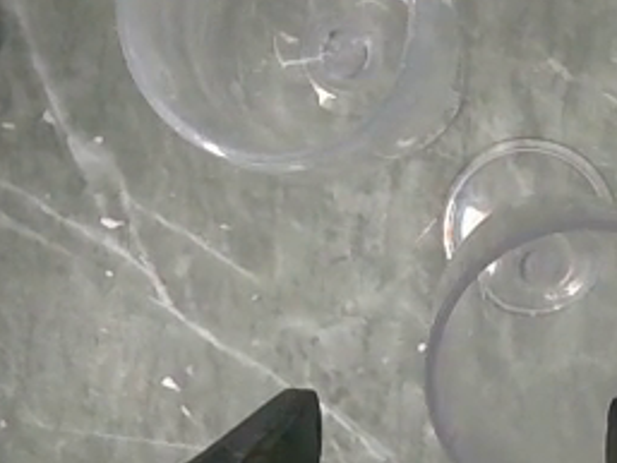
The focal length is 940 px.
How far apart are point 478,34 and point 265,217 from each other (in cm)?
10.7

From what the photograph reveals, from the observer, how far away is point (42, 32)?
1.245ft

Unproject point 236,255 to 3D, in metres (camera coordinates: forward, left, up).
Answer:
(0.376, 0.027, -0.010)

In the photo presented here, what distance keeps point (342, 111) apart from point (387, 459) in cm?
13.9

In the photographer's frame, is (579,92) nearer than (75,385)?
Yes

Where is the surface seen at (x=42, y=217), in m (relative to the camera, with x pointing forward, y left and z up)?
(0.388, 0.101, 0.005)

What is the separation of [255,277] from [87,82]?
0.316 ft

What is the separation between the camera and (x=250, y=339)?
37.9 cm

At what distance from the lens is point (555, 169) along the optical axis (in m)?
0.350

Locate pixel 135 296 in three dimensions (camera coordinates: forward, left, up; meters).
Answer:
(0.385, 0.066, -0.026)

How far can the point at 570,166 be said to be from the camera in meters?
0.348

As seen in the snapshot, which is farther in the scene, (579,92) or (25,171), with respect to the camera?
(25,171)

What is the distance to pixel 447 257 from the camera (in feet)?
1.184

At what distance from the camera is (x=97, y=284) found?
0.387 m

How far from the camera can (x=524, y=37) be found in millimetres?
346

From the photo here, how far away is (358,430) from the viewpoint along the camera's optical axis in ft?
1.232

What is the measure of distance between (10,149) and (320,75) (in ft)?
0.421

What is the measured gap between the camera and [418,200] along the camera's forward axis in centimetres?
36.0

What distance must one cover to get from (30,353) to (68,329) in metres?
0.019

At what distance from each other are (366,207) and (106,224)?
101mm
